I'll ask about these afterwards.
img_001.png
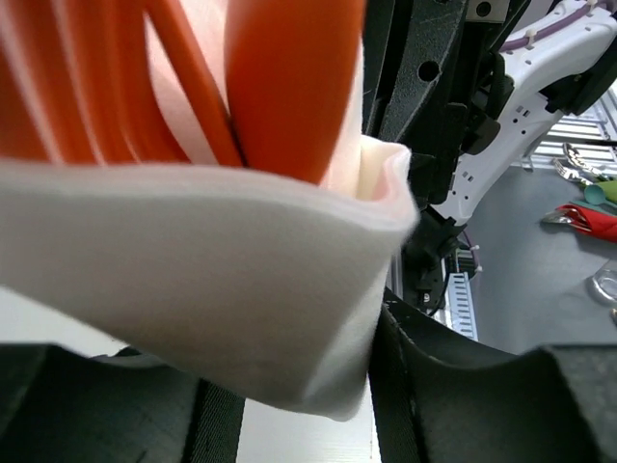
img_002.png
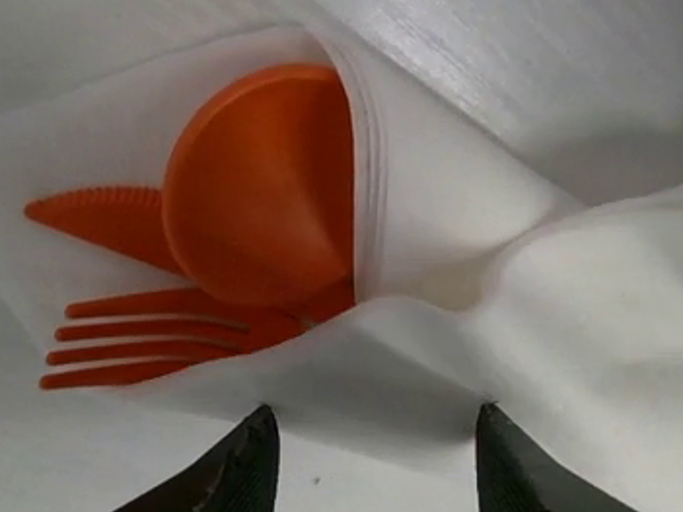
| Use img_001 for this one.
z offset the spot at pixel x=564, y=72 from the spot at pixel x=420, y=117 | 8.3 in. |
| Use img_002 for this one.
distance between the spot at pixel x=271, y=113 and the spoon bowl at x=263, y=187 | 0.5 in. |
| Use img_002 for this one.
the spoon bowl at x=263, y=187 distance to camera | 5.0 in. |
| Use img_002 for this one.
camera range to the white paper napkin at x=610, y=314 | 5.8 in. |
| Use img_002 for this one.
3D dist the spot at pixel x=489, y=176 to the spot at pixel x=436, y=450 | 2.4 in. |
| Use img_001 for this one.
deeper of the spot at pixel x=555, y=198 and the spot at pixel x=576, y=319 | The spot at pixel x=555, y=198. |
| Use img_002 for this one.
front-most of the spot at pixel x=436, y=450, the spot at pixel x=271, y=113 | The spot at pixel x=271, y=113. |
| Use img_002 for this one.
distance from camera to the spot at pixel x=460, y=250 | 5.3 in. |
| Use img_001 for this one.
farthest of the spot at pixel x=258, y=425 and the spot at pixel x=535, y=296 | The spot at pixel x=535, y=296. |
